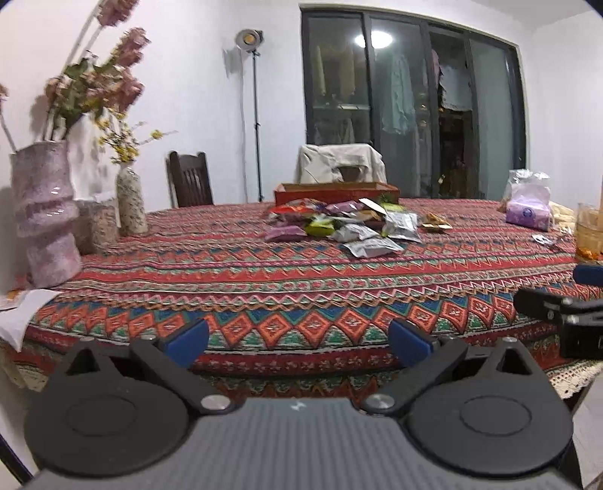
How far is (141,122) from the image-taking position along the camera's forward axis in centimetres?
80.9

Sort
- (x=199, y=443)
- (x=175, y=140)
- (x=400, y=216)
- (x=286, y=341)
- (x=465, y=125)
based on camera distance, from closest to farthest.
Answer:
(x=199, y=443) < (x=286, y=341) < (x=400, y=216) < (x=175, y=140) < (x=465, y=125)

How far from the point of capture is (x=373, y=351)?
0.232 metres

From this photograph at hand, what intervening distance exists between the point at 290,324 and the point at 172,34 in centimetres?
139.9

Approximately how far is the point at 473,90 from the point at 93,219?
3007 millimetres

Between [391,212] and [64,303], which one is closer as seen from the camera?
[64,303]

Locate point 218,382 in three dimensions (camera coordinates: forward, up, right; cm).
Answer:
(23.0, -12.0, -7.4)

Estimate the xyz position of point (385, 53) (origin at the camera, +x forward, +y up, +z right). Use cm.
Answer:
(201.0, 179.8, 78.3)

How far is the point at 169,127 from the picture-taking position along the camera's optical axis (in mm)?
1022

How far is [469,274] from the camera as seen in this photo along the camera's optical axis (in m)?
0.333

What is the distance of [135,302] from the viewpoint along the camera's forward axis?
0.301m

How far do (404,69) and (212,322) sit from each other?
2.715 m

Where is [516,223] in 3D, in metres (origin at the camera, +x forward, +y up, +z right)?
(0.592, 0.074, 0.588)

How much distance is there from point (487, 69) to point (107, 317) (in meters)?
3.277

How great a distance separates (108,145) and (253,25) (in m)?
1.954

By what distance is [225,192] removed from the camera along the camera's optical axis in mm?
1779

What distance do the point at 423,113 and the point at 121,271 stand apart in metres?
2.823

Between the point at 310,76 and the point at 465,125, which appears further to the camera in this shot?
the point at 465,125

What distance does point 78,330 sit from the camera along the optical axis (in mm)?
238

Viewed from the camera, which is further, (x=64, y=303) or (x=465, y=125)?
(x=465, y=125)

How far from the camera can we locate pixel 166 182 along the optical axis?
3.395 ft

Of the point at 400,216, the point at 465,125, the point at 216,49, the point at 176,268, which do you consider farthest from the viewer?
the point at 465,125

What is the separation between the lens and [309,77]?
2060 mm
